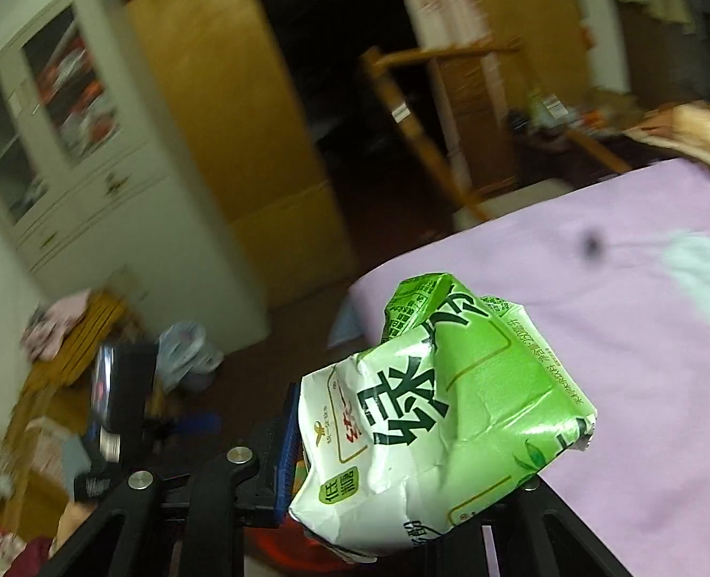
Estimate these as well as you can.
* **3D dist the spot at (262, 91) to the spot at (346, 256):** 33.0 in.
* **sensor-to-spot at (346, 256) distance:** 60.5 in.
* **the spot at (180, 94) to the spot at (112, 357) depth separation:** 33.7 in.
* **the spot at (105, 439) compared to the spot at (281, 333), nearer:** The spot at (105, 439).
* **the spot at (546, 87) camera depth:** 56.3 in.
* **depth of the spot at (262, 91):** 44.3 in.
